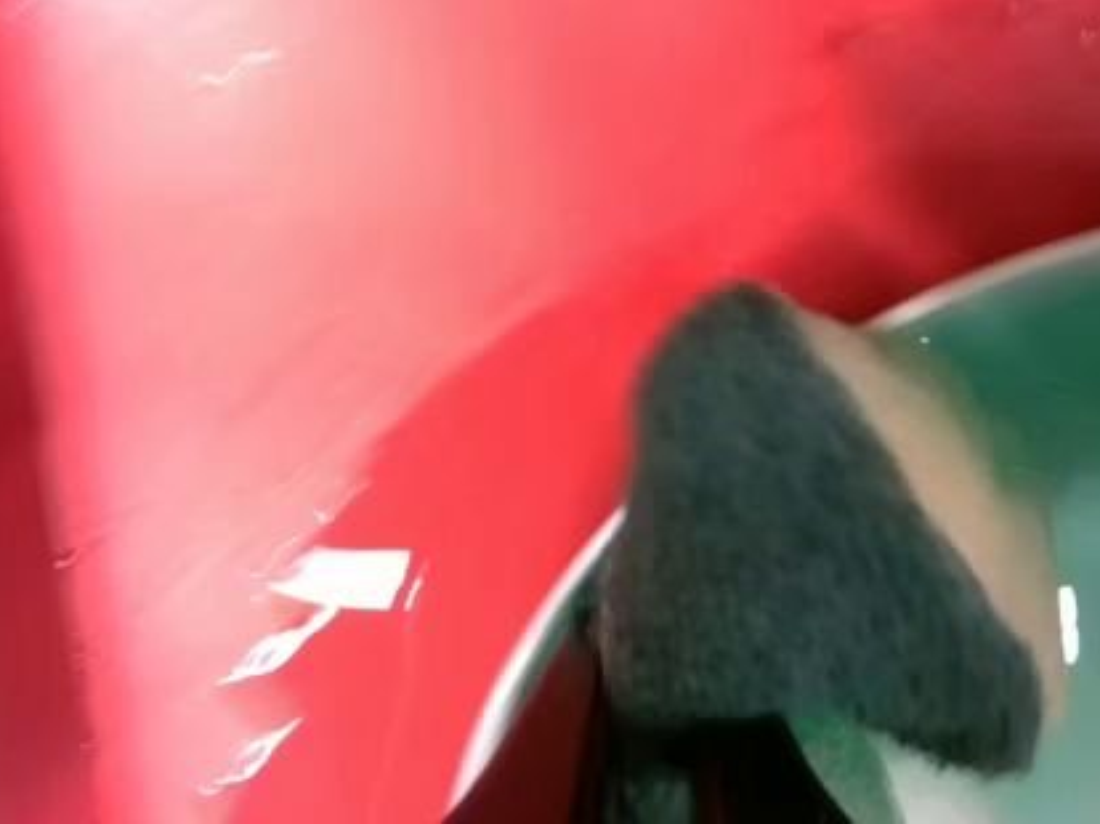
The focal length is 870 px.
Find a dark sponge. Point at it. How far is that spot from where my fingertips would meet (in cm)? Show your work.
Where the fingertips would meet: at (646, 652), depth ~ 9.5 cm
Dark sponge: at (801, 543), depth ~ 8.3 cm
Forward = object depth - fingertip depth = 8.3 - 9.5 = -1.2 cm
Right of the fingertips ~ 1.5 cm
Down from the fingertips ~ -1.5 cm
Distance = sqrt(forward**2 + right**2 + down**2) = sqrt((-1.2)**2 + 1.5**2 + (-1.5)**2) = 2.4 cm
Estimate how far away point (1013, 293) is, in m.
0.100
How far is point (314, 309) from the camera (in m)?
0.099
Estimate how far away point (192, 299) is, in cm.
9.8
